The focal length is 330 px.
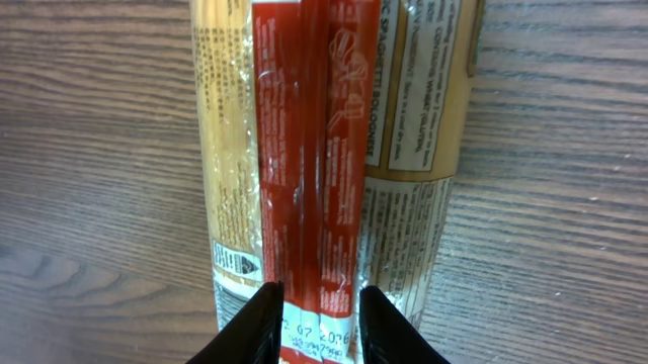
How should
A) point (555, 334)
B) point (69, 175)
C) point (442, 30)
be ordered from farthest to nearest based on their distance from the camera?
point (69, 175) > point (555, 334) > point (442, 30)

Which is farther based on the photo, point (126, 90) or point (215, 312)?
point (215, 312)

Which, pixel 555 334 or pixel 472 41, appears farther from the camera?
pixel 555 334

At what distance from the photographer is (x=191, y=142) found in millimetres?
139

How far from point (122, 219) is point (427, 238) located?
0.500 ft

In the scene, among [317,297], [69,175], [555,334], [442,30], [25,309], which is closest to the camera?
[442,30]

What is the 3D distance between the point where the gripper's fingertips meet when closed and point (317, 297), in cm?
0.5

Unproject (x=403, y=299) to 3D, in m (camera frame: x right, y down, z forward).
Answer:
(0.026, 0.037, 0.102)

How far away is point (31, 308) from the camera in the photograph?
0.225m

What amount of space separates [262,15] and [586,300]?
138 millimetres

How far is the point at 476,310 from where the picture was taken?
0.127 metres

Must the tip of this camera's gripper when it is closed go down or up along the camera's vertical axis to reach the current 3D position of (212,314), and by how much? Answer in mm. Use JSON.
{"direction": "down", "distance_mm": 36}

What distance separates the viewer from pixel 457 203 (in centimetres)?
11.5

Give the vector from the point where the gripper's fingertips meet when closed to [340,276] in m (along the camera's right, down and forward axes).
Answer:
(0.006, -0.007, 0.000)

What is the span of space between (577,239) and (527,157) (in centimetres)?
3.3

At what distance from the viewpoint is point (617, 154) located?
97 mm

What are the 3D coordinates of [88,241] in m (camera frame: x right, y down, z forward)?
(-0.130, 0.034, 0.182)

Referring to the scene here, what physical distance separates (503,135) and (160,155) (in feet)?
0.450

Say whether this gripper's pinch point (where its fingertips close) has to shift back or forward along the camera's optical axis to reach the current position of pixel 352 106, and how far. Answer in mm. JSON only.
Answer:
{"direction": "back", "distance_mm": 19}

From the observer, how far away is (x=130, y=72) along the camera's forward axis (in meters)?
0.137

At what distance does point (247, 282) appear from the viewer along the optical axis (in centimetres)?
11.5

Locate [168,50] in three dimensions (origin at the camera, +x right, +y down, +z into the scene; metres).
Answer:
(-0.060, -0.051, 0.128)

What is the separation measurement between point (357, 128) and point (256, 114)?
0.088ft

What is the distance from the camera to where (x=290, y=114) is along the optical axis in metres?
0.080

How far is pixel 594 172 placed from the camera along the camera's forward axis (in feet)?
0.327

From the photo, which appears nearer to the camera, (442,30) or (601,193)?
(442,30)

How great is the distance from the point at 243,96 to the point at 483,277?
106 millimetres
